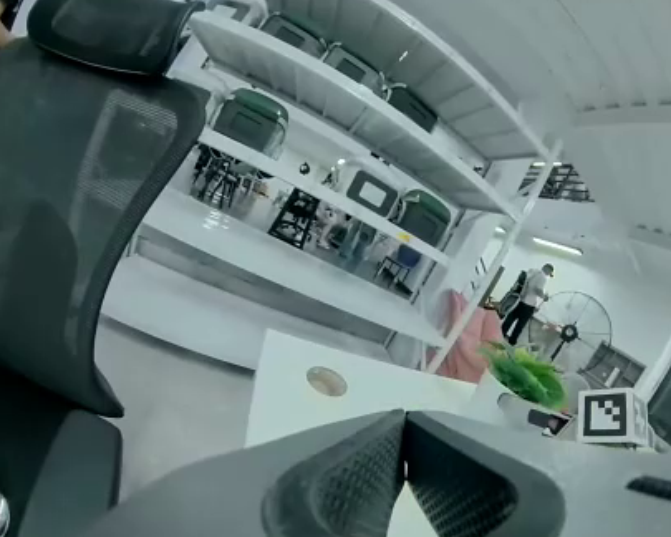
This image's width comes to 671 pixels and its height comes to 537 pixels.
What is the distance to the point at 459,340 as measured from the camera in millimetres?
1389

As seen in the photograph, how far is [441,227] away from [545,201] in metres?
3.84

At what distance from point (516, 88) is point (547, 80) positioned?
28.6 cm

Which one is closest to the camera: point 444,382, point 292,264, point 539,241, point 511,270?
point 444,382

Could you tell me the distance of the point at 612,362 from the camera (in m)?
2.10

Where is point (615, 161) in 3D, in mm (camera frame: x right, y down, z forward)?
(2670, -1192, 1424)

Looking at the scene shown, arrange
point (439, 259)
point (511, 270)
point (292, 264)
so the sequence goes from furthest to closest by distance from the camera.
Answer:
point (511, 270) → point (292, 264) → point (439, 259)

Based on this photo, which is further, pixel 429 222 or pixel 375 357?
pixel 375 357

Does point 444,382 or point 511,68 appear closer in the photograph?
point 444,382

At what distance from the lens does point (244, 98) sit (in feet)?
3.24

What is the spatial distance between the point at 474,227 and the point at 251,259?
1396 mm

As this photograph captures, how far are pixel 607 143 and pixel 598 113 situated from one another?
463 mm

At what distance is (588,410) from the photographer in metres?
0.16

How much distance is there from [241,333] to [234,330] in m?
0.04

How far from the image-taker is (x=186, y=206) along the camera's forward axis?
1287 mm

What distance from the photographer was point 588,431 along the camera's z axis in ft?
0.49

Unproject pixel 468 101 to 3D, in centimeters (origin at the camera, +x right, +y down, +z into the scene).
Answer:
(65.9, -92.8, 110.1)

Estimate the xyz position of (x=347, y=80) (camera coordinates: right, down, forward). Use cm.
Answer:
(1.0, -72.2, 86.0)

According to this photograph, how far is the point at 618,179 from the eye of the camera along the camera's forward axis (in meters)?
1.55

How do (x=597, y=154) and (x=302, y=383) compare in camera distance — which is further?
(x=597, y=154)

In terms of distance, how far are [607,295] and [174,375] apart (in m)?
5.25

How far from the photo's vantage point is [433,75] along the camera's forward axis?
42.25 inches

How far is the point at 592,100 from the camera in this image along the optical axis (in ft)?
3.79
